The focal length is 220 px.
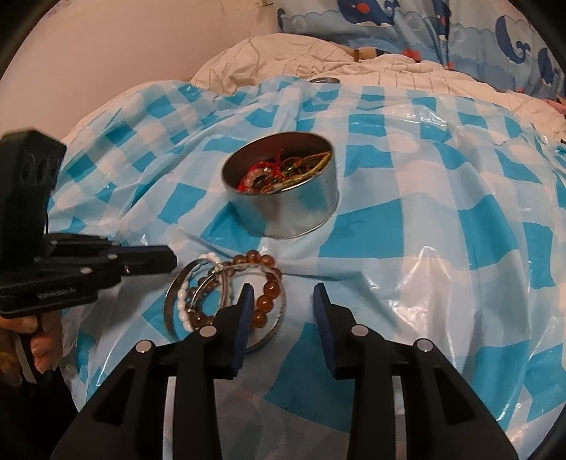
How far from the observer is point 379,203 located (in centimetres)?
15.4

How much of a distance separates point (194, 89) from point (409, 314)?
23.73 inches

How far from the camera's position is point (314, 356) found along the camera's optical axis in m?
0.106

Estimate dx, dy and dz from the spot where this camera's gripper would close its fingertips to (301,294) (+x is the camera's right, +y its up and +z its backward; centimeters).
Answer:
(1.1, -0.1, -1.0)

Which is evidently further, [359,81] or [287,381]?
[359,81]

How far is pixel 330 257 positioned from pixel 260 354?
7.5cm

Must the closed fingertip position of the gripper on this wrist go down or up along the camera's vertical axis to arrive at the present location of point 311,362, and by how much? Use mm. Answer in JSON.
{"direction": "down", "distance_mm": 31}

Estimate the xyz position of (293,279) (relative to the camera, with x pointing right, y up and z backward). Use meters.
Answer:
(0.007, -0.029, -0.149)

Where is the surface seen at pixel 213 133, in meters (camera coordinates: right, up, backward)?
(-0.106, 0.157, -0.290)

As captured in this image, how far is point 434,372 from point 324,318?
55mm

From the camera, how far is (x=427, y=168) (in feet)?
0.520

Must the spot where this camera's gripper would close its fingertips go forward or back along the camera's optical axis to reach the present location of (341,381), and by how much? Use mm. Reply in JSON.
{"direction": "back", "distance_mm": 38}

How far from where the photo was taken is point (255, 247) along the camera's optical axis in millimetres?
175

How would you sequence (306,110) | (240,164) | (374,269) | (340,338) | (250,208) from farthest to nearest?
(306,110)
(240,164)
(250,208)
(374,269)
(340,338)

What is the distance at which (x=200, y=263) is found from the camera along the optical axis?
172 millimetres

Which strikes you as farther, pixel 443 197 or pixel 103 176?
pixel 103 176

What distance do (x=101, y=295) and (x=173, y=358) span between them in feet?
0.500

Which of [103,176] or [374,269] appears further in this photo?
[103,176]

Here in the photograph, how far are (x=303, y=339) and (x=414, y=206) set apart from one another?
11.6 cm

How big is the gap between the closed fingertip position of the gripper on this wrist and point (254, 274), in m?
0.039

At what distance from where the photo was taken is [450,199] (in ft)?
0.449

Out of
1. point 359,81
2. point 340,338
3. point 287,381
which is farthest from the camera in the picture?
point 359,81

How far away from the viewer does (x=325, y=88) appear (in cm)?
45.0

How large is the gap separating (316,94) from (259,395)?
548mm

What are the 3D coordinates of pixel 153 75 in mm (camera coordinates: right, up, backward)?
(-534, 667, -582)

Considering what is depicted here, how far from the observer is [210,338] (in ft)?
0.235

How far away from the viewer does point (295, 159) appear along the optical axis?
209 mm
